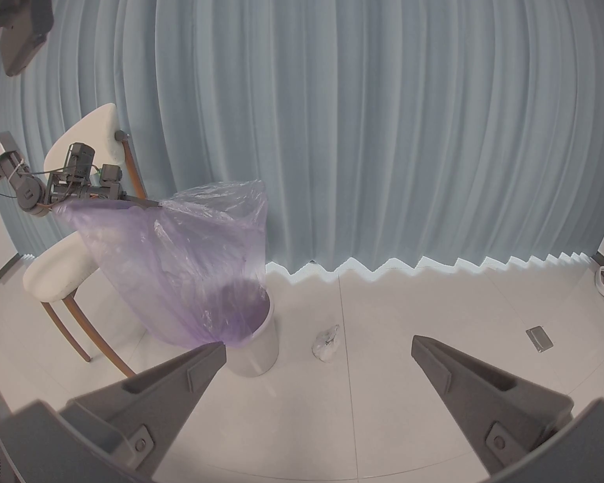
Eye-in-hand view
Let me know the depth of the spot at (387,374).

Approx. 47.3cm.

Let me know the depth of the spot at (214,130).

Approx. 61.3cm.

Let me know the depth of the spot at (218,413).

Approx. 42.7cm.

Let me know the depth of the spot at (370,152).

Approx. 64.0cm.

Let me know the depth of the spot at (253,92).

Approx. 58.6cm.

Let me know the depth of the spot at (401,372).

Approx. 46.7cm.

